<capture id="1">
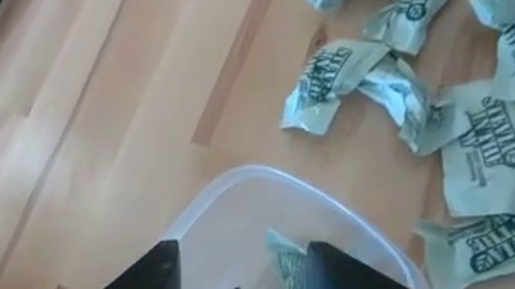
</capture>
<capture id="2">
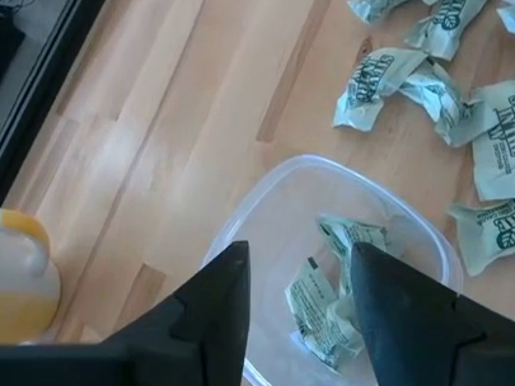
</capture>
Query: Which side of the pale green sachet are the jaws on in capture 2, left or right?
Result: left
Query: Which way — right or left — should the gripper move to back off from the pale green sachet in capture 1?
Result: left
